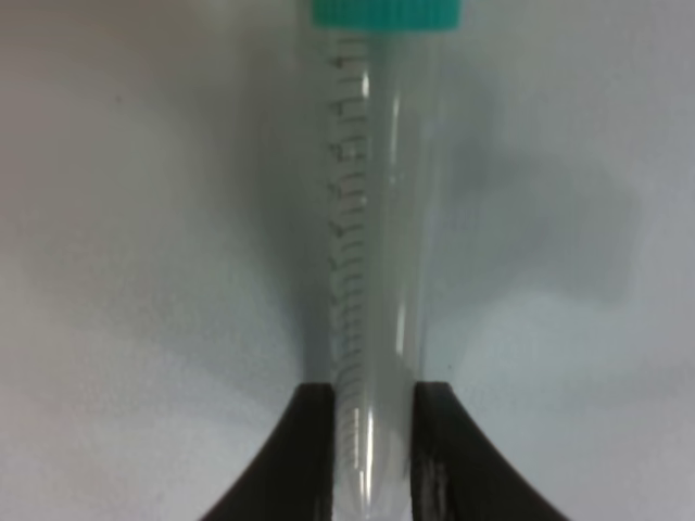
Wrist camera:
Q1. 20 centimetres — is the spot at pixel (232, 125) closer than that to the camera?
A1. Yes.

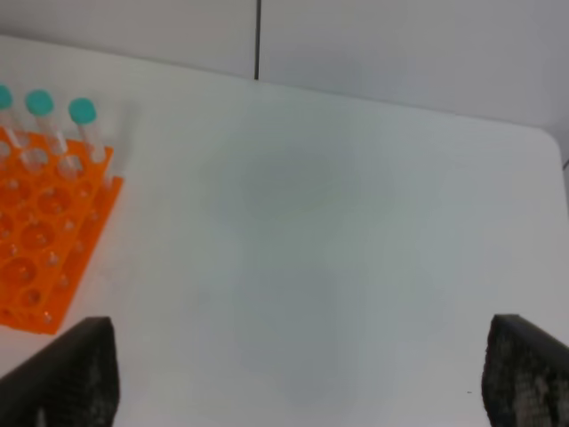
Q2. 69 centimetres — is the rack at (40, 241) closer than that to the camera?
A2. Yes.

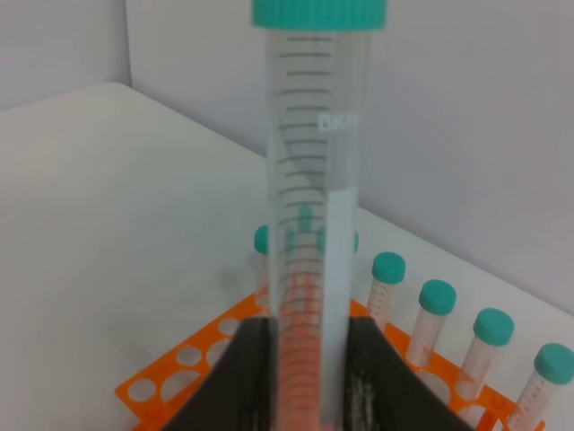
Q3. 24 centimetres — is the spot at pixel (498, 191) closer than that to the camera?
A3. No.

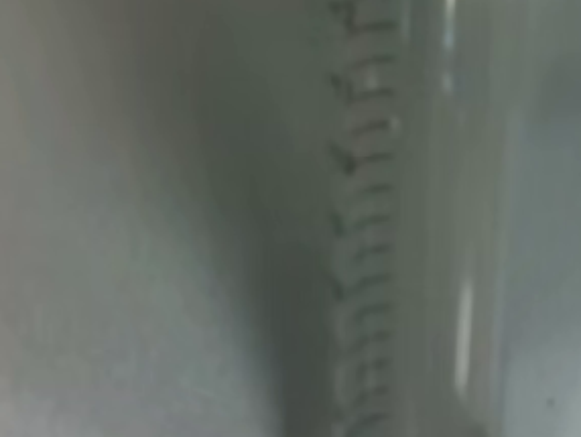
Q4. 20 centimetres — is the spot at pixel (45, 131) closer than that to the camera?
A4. Yes.

